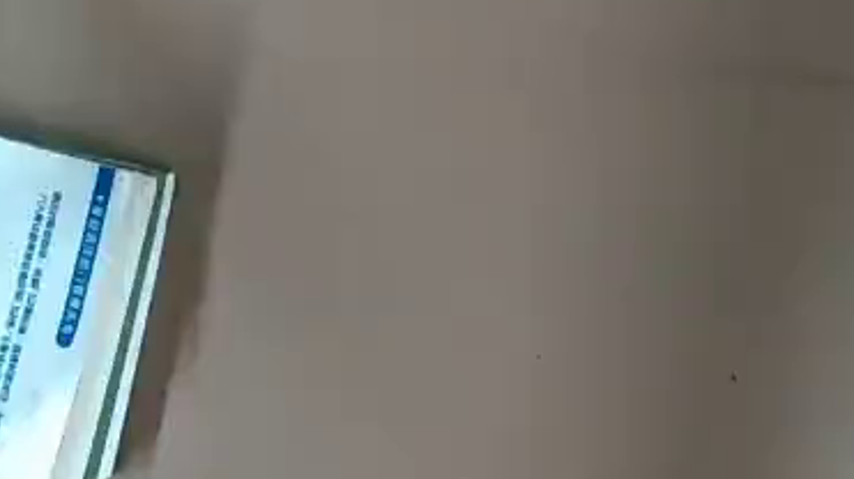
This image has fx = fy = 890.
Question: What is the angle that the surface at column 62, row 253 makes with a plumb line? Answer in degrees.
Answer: About 86 degrees

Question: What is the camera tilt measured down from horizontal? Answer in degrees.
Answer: About 85 degrees

